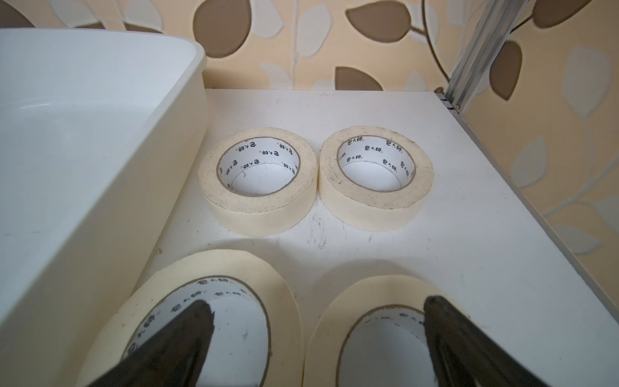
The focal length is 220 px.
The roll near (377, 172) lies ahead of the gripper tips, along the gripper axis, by 0.187 meters.
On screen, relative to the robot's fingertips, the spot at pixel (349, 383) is lower.
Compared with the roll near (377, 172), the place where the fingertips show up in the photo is lower.
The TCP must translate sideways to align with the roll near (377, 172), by 0.078 meters to the right.
